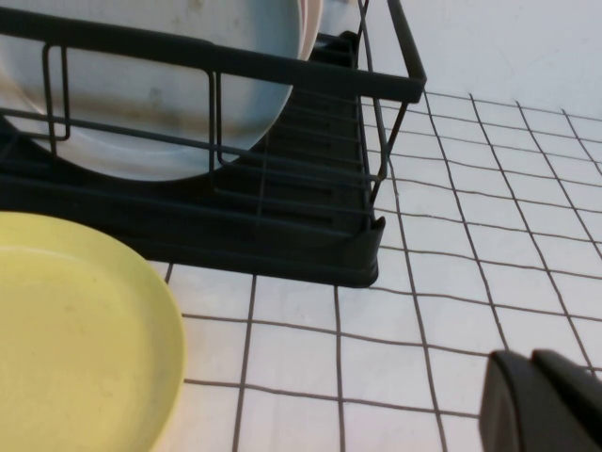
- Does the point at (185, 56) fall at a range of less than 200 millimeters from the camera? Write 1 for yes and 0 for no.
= 0
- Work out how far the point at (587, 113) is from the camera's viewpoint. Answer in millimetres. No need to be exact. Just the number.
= 621
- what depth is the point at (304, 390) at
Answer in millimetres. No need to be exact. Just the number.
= 298
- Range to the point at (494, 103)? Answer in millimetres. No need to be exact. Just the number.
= 598
